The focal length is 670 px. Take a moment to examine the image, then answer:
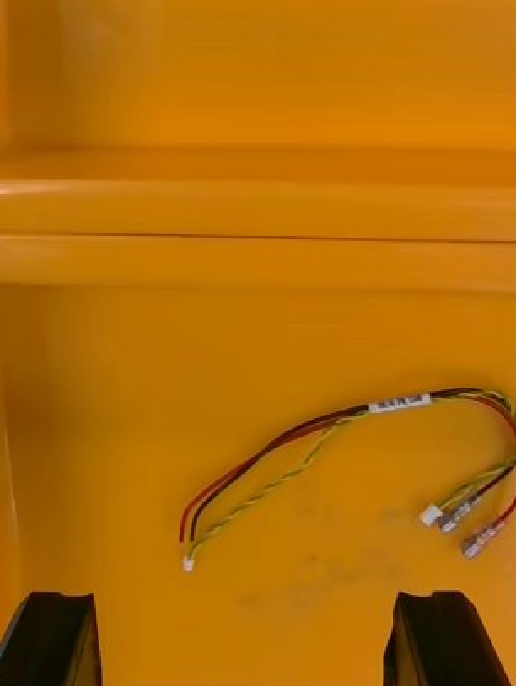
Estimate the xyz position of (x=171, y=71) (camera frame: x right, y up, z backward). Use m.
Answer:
(-0.031, 0.097, -0.229)

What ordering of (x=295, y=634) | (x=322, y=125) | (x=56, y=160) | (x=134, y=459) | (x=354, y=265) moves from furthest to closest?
(x=295, y=634)
(x=134, y=459)
(x=322, y=125)
(x=56, y=160)
(x=354, y=265)

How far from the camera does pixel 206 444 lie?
279mm

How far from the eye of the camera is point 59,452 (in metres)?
0.28

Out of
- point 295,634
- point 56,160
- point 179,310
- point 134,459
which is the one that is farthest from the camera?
point 295,634

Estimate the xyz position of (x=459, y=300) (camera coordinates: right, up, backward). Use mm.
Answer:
(77, 16, -254)

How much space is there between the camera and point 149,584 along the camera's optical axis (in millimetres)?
305

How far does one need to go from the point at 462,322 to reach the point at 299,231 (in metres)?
0.10

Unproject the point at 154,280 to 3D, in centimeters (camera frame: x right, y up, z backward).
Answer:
(-3.0, 1.8, -19.0)

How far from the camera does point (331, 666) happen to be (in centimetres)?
31.6

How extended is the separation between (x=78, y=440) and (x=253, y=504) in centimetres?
7.9

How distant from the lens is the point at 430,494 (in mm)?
283

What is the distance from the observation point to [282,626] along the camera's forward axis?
0.31m

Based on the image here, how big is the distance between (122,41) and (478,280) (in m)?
0.15

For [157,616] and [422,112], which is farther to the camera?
[157,616]

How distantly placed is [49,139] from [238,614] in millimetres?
219

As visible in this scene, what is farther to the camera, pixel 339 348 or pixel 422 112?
pixel 339 348

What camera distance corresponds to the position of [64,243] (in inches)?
7.36

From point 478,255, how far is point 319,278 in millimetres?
44

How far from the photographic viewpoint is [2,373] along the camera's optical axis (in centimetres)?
27.3

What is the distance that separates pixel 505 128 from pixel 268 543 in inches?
7.58

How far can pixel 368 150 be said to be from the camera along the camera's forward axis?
0.771 feet
